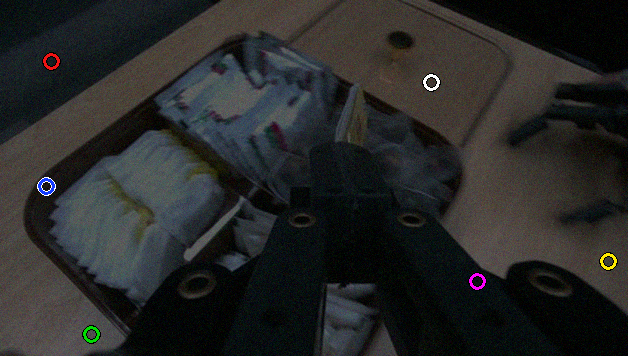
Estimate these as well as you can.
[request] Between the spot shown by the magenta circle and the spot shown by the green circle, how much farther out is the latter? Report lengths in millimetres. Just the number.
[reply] 184
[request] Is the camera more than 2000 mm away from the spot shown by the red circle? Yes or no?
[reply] No
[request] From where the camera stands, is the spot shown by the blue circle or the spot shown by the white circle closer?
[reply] spot shown by the blue circle
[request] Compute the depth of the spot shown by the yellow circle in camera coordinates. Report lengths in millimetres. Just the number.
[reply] 288
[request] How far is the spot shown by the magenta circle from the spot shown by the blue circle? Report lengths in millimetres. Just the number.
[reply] 291
